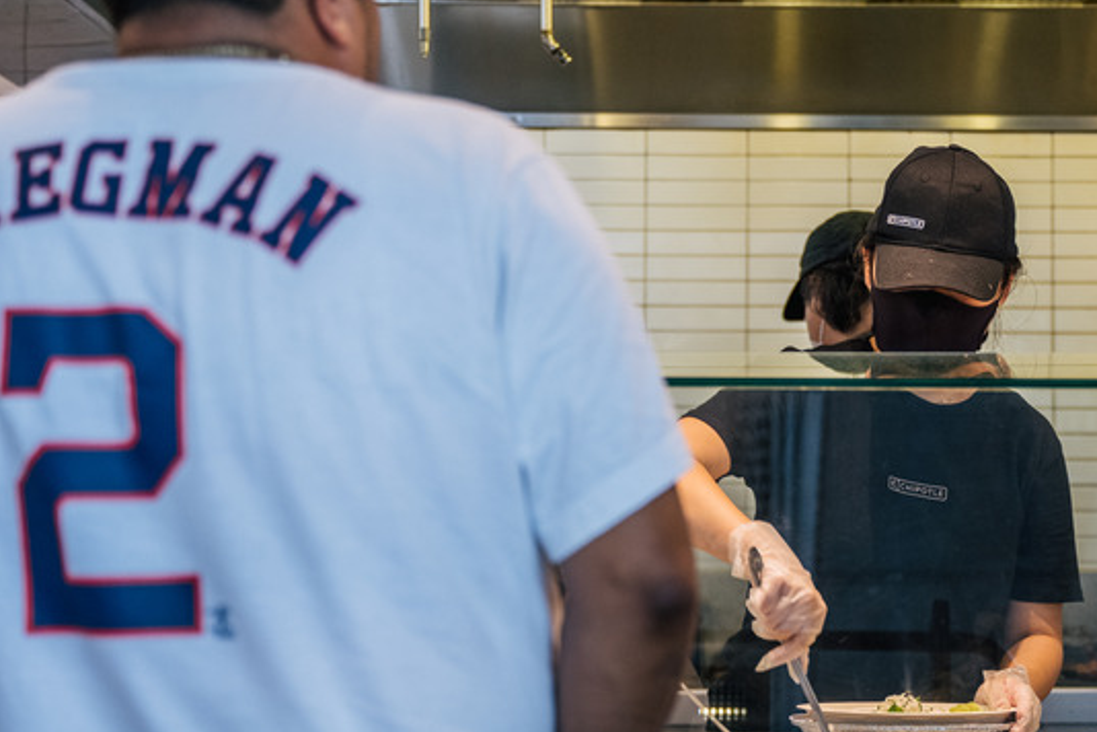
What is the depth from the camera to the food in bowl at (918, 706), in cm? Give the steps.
Opposite edges: (877, 707), (984, 707)
Physical size across the line of sight ≈ 11.6 cm
Size in the image = 984 - 877 = 107 px
Focal length ≈ 1710 px
Distance = focal length * physical size / size in the image = 1710 * 11.6 / 107 = 185.4 cm
